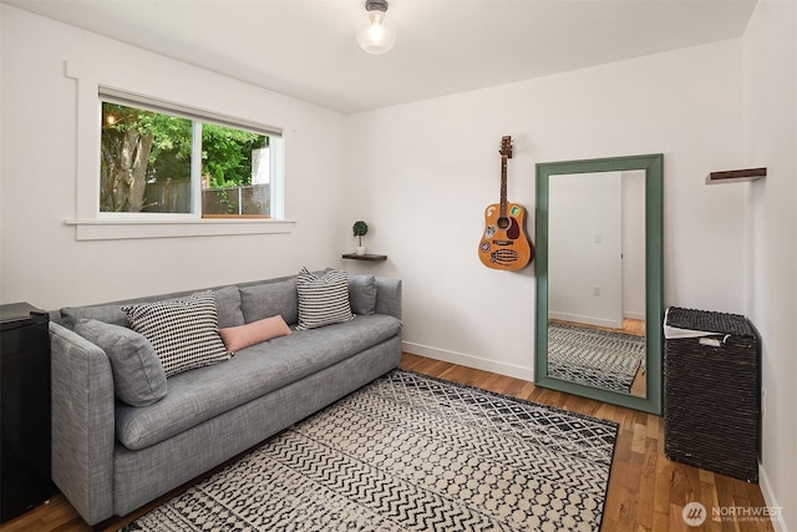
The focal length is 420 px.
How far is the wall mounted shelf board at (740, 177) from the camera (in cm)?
203.6
